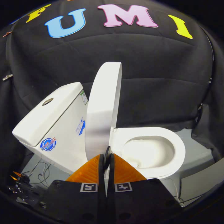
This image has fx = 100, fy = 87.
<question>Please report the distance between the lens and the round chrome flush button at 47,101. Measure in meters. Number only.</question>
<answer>0.319</answer>
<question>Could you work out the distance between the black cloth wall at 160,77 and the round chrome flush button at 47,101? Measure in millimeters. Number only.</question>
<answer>772</answer>
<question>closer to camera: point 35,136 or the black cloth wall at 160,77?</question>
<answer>point 35,136</answer>
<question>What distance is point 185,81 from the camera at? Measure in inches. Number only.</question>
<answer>26.0</answer>
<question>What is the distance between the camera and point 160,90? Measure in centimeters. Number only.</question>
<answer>76.1</answer>
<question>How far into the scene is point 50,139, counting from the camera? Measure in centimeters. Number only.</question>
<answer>23.1</answer>
